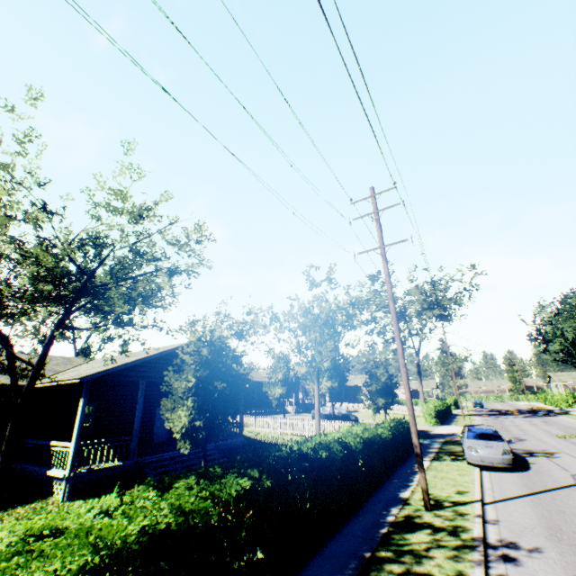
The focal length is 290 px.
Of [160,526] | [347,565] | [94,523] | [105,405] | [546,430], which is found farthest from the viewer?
[546,430]

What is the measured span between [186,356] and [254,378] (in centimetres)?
2995

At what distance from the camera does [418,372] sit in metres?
43.1

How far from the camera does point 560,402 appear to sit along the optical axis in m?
49.7

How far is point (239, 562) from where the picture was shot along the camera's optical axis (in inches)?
191

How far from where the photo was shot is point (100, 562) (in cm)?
331

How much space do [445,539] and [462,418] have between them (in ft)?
125

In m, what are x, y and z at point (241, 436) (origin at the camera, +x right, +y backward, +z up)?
(-3.05, -18.95, -9.74)

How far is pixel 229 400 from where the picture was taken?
11.4 metres

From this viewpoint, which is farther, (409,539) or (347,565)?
(409,539)

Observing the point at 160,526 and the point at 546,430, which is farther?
the point at 546,430

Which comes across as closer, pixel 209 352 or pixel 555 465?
pixel 209 352

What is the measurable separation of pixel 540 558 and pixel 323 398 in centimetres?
1875

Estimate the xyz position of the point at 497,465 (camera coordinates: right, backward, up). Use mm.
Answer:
(9213, -12680, -7826)

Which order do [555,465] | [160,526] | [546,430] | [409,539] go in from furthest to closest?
1. [546,430]
2. [555,465]
3. [409,539]
4. [160,526]

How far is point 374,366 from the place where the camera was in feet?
79.4

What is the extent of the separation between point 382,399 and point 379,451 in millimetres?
10841

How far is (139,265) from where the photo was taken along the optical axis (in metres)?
7.38

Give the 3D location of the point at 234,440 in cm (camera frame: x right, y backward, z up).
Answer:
(-338, -1817, -963)

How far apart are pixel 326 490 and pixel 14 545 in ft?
22.6

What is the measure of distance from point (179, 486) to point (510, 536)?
26.9 feet

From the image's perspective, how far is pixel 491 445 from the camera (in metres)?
13.4

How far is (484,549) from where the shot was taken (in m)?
6.57
